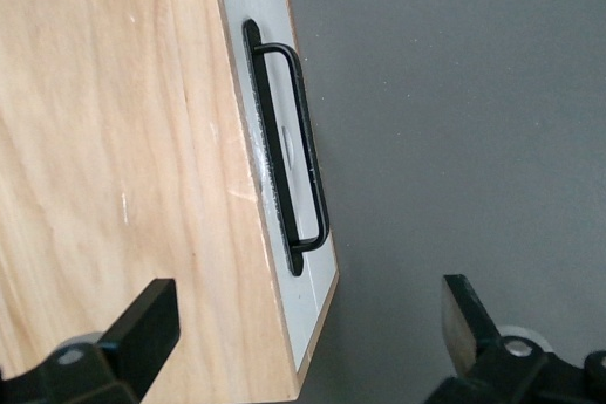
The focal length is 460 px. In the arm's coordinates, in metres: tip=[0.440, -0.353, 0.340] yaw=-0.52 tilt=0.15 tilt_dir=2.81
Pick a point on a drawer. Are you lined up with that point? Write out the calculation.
Drawer: at (127, 159)
Spot straight below the gripper: (376, 154)
Offset right in the picture: about -0.162 m
Offset up in the picture: about 0.029 m
Picture right, in the arm's axes = (cos(yaw), sin(yaw)) = (cos(-0.52), sin(-0.52)) = (0.868, -0.497)
Picture up, in the arm's axes = (-sin(yaw), cos(yaw)) = (0.497, 0.868)
Move = offset right * picture right + offset up * picture up = -0.162 * (0.868, -0.497) + 0.029 * (0.497, 0.868) = (-0.126, 0.106) m
Target = tip + move = (0.440, -0.353) + (-0.126, 0.106) = (0.314, -0.247) m
Distance to move = sqrt((-0.126)^2 + 0.106^2) = 0.165 m
Lined up (within 0.02 m)? 0.165 >= 0.02, so no
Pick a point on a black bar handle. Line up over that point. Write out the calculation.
Black bar handle: at (257, 48)
Spot straight below the gripper: (376, 154)
Offset right in the picture: about -0.077 m
Offset up in the picture: about 0.107 m
Picture right, in the arm's axes = (cos(yaw), sin(yaw)) = (cos(-0.52), sin(-0.52)) = (0.868, -0.497)
Picture up, in the arm's axes = (-sin(yaw), cos(yaw)) = (0.497, 0.868)
Move = offset right * picture right + offset up * picture up = -0.077 * (0.868, -0.497) + 0.107 * (0.497, 0.868) = (-0.014, 0.131) m
Target = tip + move = (0.440, -0.353) + (-0.014, 0.131) = (0.426, -0.222) m
Distance to move = sqrt((-0.014)^2 + 0.131^2) = 0.132 m
Already lined up (within 0.02 m)? 0.132 >= 0.02, so no
